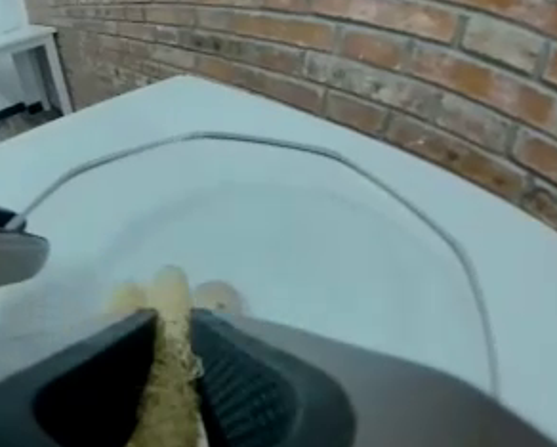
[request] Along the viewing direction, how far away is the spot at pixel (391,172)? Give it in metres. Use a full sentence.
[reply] From the lens, the spot at pixel (391,172) is about 0.358 m away.
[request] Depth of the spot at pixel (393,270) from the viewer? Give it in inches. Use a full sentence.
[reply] Seen from the camera, the spot at pixel (393,270) lies at a depth of 10.2 in.
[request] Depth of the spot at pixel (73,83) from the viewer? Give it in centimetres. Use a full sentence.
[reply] The depth of the spot at pixel (73,83) is 118.7 cm.
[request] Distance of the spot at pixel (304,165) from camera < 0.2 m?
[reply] No
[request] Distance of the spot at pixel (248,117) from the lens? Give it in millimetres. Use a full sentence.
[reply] The spot at pixel (248,117) appears at a camera distance of 412 mm.
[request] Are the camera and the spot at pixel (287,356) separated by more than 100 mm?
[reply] No
